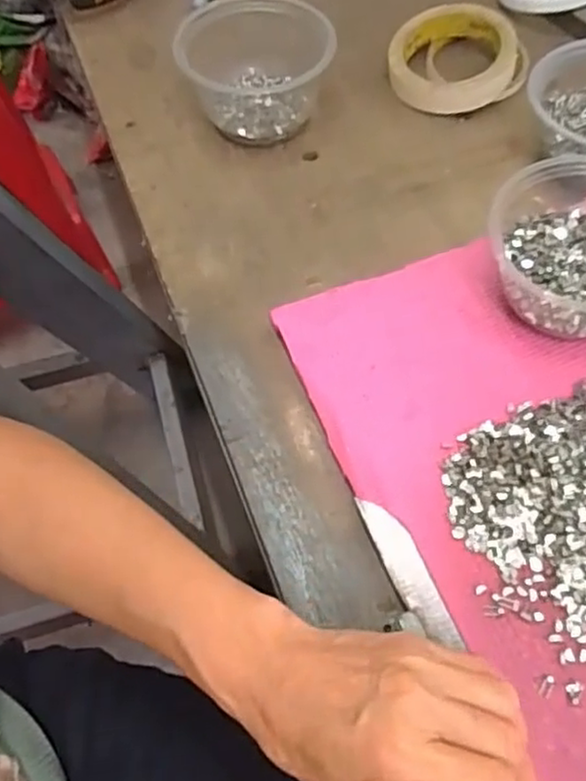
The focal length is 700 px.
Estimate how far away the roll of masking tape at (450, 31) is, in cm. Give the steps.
Endpoints: (386, 60), (525, 60)
Physical size ~ 11.1 cm
Size in pixels = 525 - 386 = 139 px
Depth = focal length * physical size / size in pixels = 700 * 11.1 / 139 = 55.9 cm
